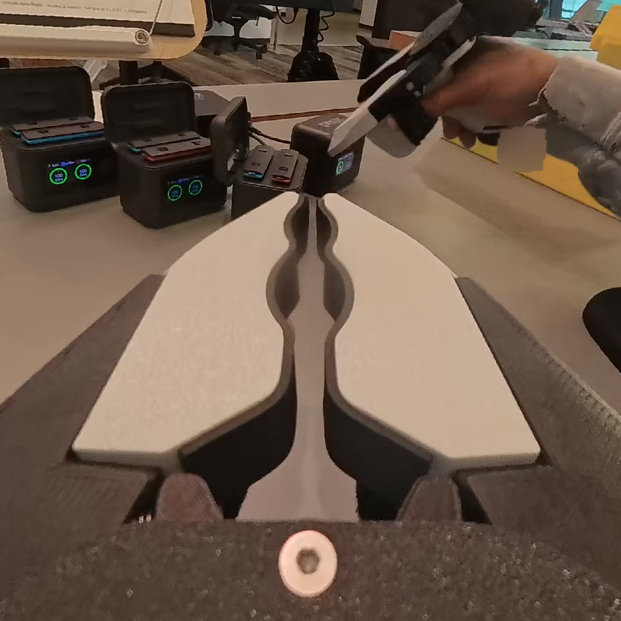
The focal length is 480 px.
Q1. How far into the scene is the spot at pixel (x=309, y=384), counting from the camera?
A1. Roughly 0.255 m.

Q2. Camera-to-spot at pixel (x=510, y=541) range?
A2. The spot at pixel (x=510, y=541) sits about 0.056 m away.

Q3. How far away does the spot at pixel (x=38, y=554) sit from the point where this was shot?
A3. 0.058 m or so.

Q4. From the camera, how far is the spot at pixel (x=443, y=60)?
A4. Depth: 0.325 m.

Q5. depth of the spot at pixel (x=92, y=209)
A5. It's roughly 0.359 m from the lens.

Q6. Which is closer to where the photo was taken from, the spot at pixel (x=448, y=279) or the spot at pixel (x=54, y=43)?
A6. I'd say the spot at pixel (x=448, y=279).

